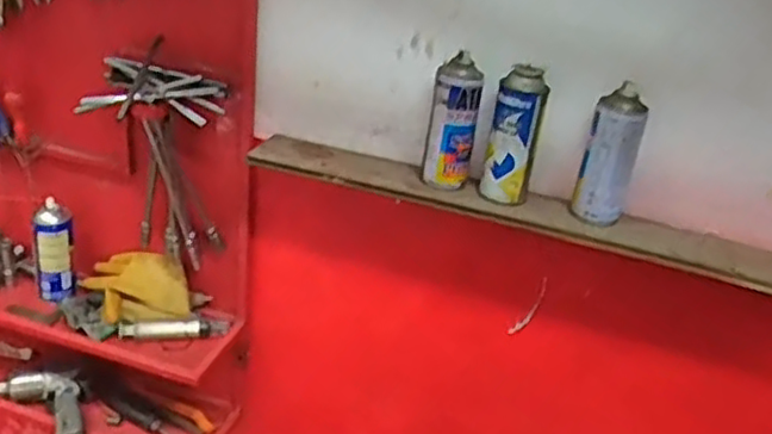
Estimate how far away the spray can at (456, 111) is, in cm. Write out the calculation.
Edges: (463, 49), (442, 189)
Physical size ≈ 19.3 cm
Apparent size = √((463 - 442)² + (189 - 49)²) = 142 px
Focal length ≈ 790 px
Depth = focal length × physical size / apparent size = 790 × 19.3 / 142 = 107.4 cm
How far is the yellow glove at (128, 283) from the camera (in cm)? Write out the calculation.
Edges: (79, 285), (185, 277)
Physical size ≈ 17.9 cm
Apparent size = √((185 - 79)² + (285 - 277)²) = 106 px
Depth = focal length × physical size / apparent size = 790 × 17.9 / 106 = 133.4 cm
